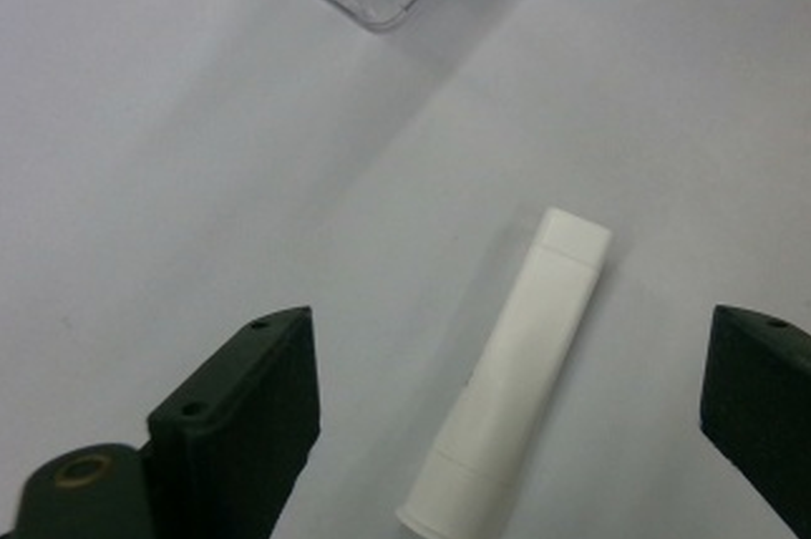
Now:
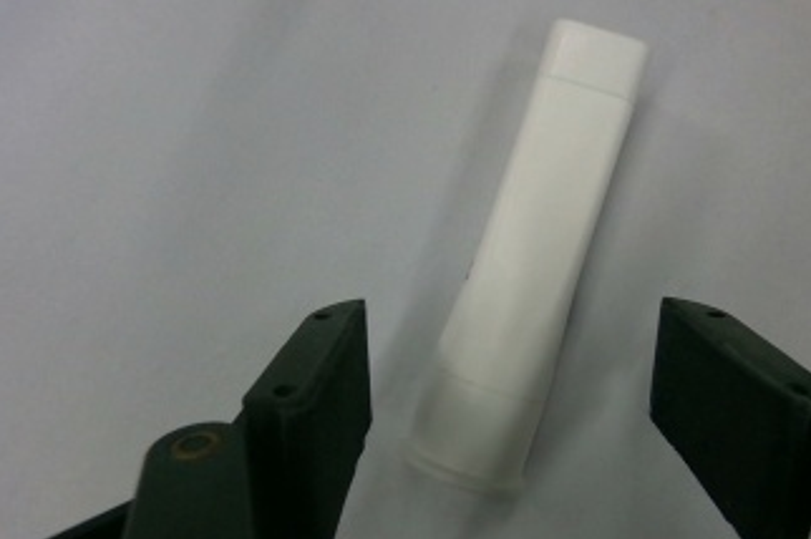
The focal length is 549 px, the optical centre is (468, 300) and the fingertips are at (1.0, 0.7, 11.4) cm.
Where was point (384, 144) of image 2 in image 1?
[409, 275]
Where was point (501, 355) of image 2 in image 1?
[488, 447]
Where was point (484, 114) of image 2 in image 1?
[490, 262]
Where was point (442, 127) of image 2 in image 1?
[456, 267]
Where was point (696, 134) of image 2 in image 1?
[647, 297]
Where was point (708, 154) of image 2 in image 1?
[655, 312]
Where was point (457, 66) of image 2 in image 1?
[473, 224]
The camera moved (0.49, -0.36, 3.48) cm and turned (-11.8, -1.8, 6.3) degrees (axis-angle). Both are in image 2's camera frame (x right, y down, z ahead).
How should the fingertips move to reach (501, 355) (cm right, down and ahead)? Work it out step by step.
Same point in image 1: (488, 447)
Lens distortion: small
With the camera's turn undone = (488, 447) rotated by (11.8, 1.8, -6.3) degrees = (514, 327)
Disparity in y = 327 − 355 = -28 px
Pixels from centre = 327 − 300 = 27 px
Depth = (focal length × move down − pixels from centre × move ahead) ÷ disparity = (549 × (-0.36) − 27 × 3.48) ÷ (-28) = (-197.64 − 93.96) ÷ (-28) = -291.6 ÷ (-28) = 10.4 cm
Right of the camera = (x − centre x) × depth ÷ focal length = (501 − 468) × 10.4 ÷ 549 = 0.6 cm
Down from the camera = (y − centre y) × depth ÷ focal length = (355 − 300) × 10.4 ÷ 549 = 1.0 cm
From the fingertips = (right, down, depth) − fingertips = (0.6, 1.0, 10.4) − (1.0, 0.7, 11.4) = (-0.4, 0.3, -1.0) cm
Is that point where the fingertips would close? yes
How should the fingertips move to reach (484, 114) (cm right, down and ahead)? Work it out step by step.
Same point in image 1: (490, 262)
Lens distortion: small
With the camera's turn undone = (490, 262) rotated by (11.8, 1.8, -6.3) degrees = (498, 142)
Disparity in y = 142 − 114 = 28 px
Pixels from centre = 142 − 300 = -158 px
Depth = (focal length × move down − pixels from centre × move ahead) ÷ disparity = (549 × (-0.36) − (-158) × 3.48) ÷ 28 = (-197.64 − (-549.84)) ÷ 28 = 352.2 ÷ 28 = 12.6 cm
Right of the camera = (x − centre x) × depth ÷ focal length = (484 − 468) × 12.6 ÷ 549 = 0.4 cm
Down from the camera = (y − centre y) × depth ÷ focal length = (114 − 300) × 12.6 ÷ 549 = -4.3 cm
From the fingertips = (right, down, depth) − fingertips = (0.4, -4.3, 12.6) − (1.0, 0.7, 11.4) = (-0.6, -5.0, 1.2) cm
Is that point where the fingertips would close? no
